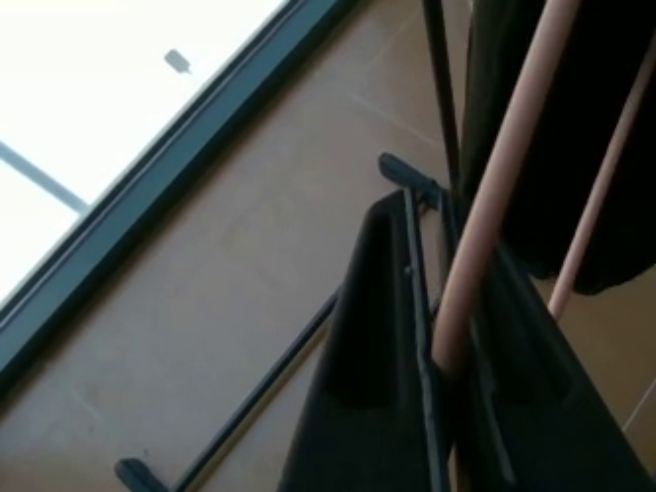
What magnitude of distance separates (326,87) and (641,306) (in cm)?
84.0

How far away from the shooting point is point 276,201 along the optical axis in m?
1.416

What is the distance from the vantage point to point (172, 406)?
1.296m

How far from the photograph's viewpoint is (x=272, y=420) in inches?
48.38

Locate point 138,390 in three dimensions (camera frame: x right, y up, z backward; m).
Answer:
(-0.379, -0.291, -1.328)

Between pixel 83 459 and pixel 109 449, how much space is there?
5.5 centimetres

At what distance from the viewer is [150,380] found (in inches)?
52.32

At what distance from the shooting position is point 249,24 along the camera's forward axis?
1.552m

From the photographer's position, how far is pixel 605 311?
1154mm

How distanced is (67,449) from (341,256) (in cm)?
66.8

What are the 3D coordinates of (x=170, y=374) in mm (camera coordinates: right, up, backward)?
(-315, -259, -1322)

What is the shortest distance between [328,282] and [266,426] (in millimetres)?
302

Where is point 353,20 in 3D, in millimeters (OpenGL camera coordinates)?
(65, 555, -1567)

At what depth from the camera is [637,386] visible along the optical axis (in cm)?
109.1

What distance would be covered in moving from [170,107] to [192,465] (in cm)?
80.3

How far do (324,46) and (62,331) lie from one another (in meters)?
0.886

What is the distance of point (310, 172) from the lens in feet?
4.670

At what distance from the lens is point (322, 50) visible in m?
1.556
